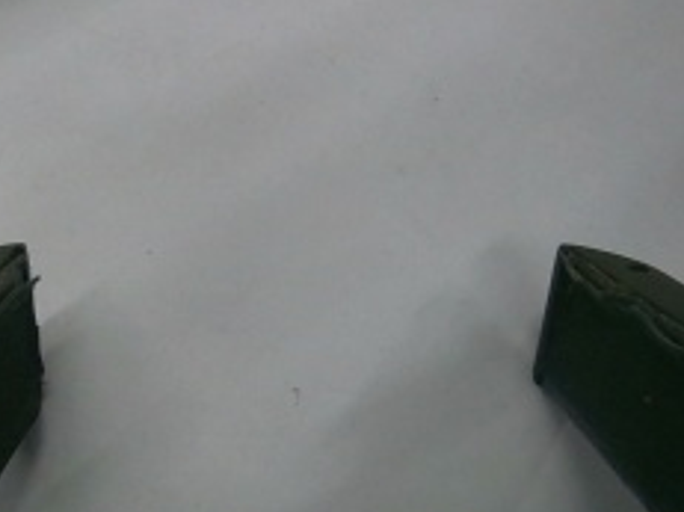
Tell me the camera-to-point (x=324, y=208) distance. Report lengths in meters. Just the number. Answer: 0.118
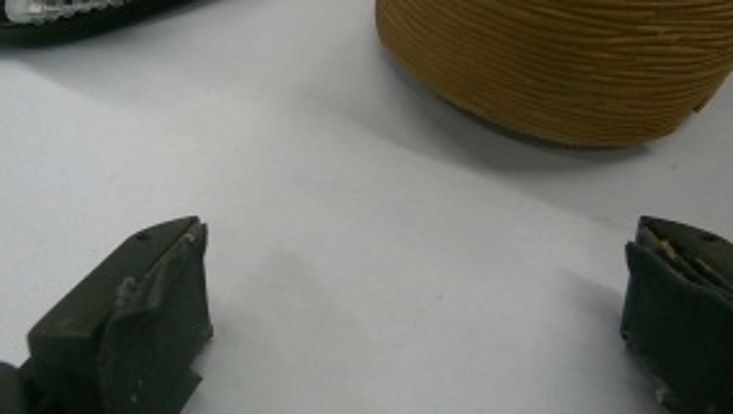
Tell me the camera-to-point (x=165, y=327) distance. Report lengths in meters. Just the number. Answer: 0.073
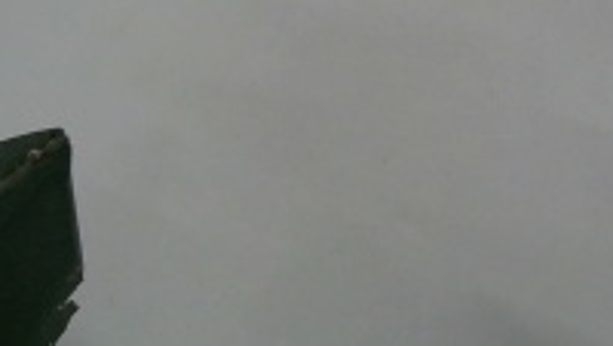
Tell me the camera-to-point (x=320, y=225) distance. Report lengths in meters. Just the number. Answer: 0.139
